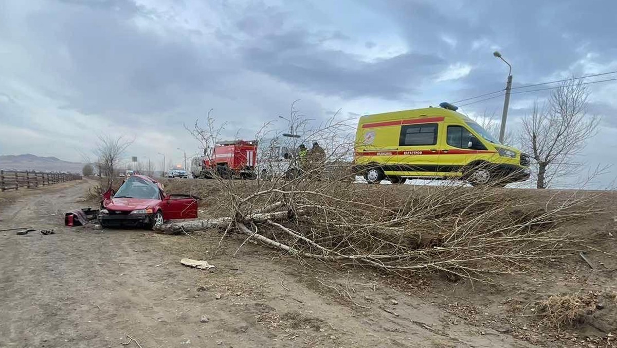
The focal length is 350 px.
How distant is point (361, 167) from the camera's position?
877cm

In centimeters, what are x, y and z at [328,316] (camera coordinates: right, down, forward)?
(25, 172, 430)

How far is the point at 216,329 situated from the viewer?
3.73 meters

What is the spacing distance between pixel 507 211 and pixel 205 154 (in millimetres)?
7605

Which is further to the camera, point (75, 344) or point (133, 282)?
point (133, 282)

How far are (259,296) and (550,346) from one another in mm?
3493

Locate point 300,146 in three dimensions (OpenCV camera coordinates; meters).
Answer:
(-0.19, -0.66, 8.45)

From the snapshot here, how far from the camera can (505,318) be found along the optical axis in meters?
4.72

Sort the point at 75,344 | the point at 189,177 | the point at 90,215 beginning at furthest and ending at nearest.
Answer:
1. the point at 189,177
2. the point at 90,215
3. the point at 75,344

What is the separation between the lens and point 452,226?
6.96m

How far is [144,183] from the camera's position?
11.2m

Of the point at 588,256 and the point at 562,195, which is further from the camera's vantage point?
the point at 562,195

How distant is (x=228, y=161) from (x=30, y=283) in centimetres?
858

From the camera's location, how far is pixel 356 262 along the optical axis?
21.5ft

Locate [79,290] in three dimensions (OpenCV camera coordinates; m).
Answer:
(-3.03, 1.55, 4.71)

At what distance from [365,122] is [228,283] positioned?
9.46 meters

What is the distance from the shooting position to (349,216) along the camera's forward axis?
7.27m

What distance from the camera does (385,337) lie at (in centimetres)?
381

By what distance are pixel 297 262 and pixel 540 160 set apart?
1196 centimetres

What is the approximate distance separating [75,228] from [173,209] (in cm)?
266

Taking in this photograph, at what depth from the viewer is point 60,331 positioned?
3.49 metres

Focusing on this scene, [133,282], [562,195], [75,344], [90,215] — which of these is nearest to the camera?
[75,344]

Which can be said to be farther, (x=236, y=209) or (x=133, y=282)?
(x=236, y=209)
